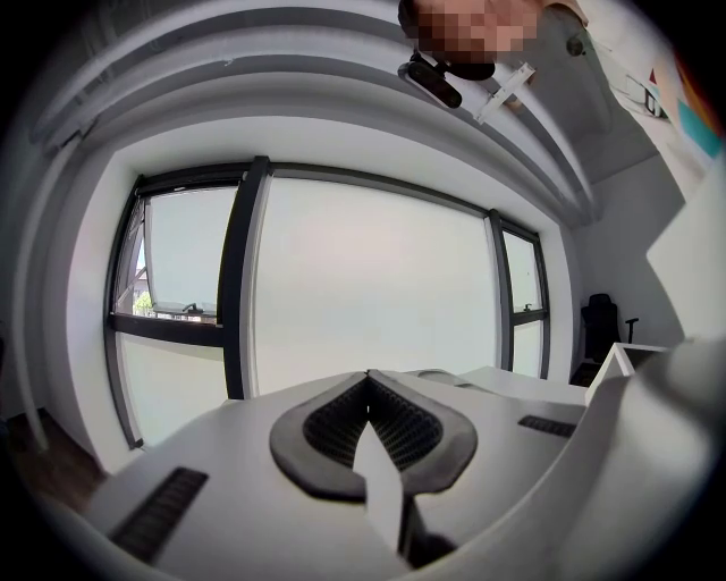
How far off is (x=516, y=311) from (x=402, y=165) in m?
1.390

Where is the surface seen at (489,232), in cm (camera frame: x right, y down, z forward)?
(99.1, -45.8, 113.8)

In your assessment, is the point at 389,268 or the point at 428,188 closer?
the point at 389,268

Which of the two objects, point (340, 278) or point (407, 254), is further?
point (407, 254)

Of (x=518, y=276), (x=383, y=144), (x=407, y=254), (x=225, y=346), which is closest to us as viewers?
(x=225, y=346)

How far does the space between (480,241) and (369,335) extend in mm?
1079

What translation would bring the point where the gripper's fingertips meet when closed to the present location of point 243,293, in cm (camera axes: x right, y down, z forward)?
(-50.9, -3.9, 51.6)

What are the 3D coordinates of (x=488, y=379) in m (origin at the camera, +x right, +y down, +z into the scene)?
(0.408, 0.295, 0.451)

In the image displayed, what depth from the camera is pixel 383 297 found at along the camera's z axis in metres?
0.851

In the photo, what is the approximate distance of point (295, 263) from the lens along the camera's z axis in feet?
2.487

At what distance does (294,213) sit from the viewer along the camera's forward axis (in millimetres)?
784

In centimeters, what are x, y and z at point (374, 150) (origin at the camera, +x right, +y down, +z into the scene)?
(5.4, -68.7, 70.4)

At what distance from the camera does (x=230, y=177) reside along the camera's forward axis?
65.4 cm

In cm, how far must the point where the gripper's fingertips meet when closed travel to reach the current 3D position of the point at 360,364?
73.5

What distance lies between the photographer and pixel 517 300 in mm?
1143

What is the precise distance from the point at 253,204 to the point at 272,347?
655mm

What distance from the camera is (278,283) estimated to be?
0.728 metres

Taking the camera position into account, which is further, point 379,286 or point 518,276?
point 518,276

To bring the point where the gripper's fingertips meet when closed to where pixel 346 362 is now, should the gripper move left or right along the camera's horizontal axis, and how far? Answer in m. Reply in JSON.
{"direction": "left", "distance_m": 0.089}

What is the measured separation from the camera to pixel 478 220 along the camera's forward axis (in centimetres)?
114.7

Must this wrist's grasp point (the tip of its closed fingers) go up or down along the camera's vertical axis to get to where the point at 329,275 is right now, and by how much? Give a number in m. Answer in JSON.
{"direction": "up", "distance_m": 0.123}

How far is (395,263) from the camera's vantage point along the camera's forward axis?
2.929 ft

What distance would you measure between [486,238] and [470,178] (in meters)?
0.521

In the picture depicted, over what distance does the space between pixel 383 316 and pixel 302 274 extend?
0.441 m

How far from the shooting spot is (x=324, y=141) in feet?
2.106

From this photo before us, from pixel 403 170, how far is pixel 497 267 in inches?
38.00

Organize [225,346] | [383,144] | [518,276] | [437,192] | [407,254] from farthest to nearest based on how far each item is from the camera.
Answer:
[518,276] > [437,192] > [407,254] > [383,144] > [225,346]
